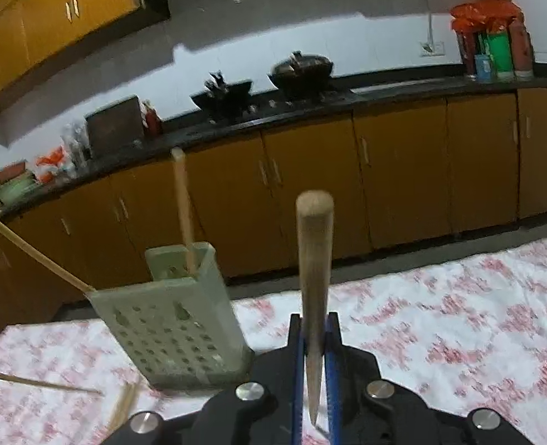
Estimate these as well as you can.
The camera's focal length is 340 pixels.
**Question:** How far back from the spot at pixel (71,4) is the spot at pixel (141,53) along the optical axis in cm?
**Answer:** 47 centimetres

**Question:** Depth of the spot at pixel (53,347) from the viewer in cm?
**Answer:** 47 centimetres

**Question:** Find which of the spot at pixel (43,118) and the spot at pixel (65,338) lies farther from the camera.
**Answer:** The spot at pixel (43,118)

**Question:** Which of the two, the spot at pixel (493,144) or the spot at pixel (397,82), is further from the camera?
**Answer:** The spot at pixel (397,82)

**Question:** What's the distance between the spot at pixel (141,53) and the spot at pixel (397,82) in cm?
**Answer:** 154 centimetres

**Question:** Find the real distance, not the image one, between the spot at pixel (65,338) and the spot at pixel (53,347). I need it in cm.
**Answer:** 3 centimetres

